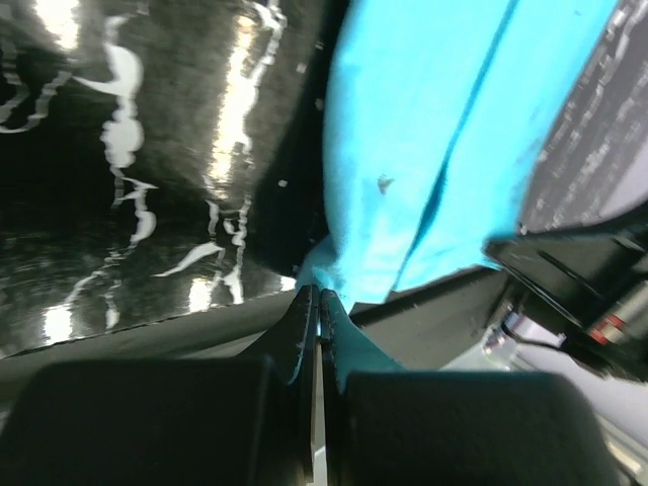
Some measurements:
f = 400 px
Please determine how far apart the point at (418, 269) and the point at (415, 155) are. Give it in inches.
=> 3.3 inches
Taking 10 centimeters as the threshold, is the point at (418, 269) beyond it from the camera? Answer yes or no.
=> Yes
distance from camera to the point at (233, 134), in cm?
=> 11.8 centimeters
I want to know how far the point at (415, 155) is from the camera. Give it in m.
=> 0.174 meters
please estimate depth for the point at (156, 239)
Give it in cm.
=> 11.9 centimeters
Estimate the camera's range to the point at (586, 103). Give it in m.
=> 0.322 meters
